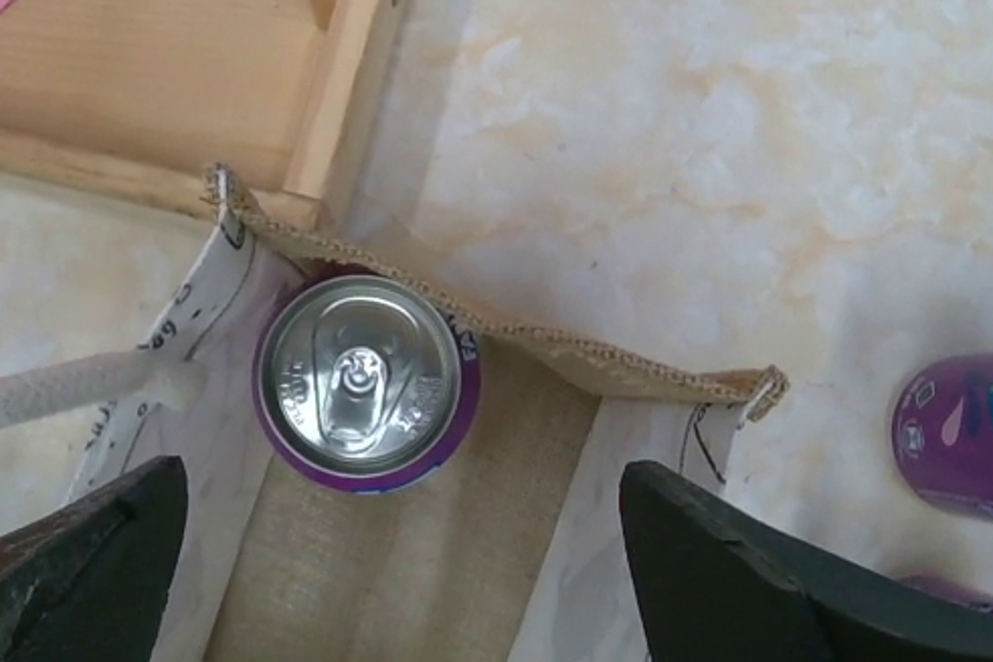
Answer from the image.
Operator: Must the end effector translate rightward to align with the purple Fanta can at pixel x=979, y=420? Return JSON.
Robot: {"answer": true}
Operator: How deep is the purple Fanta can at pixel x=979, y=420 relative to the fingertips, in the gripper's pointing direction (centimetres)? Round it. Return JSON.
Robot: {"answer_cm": 8}
